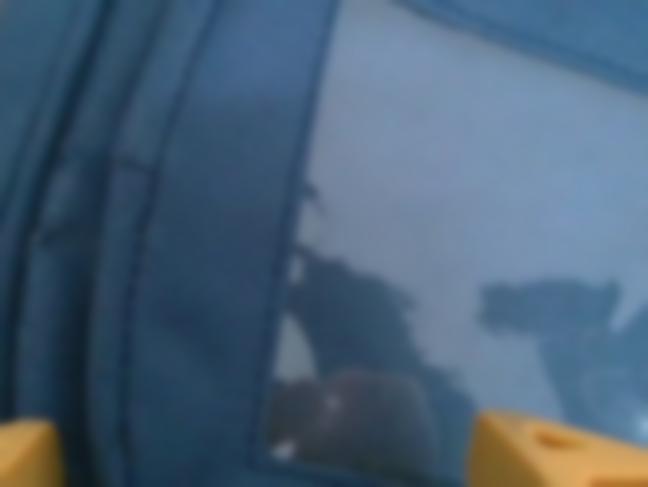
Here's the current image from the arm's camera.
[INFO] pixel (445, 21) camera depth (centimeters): 12.6
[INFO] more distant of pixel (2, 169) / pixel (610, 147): pixel (610, 147)
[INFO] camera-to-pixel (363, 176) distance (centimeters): 12.2
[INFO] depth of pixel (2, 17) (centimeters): 9.6
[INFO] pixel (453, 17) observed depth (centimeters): 12.6
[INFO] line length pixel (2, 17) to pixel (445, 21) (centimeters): 8.4
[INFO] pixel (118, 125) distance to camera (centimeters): 9.6
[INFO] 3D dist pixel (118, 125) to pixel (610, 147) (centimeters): 11.0
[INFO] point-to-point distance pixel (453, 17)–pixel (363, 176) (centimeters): 3.8
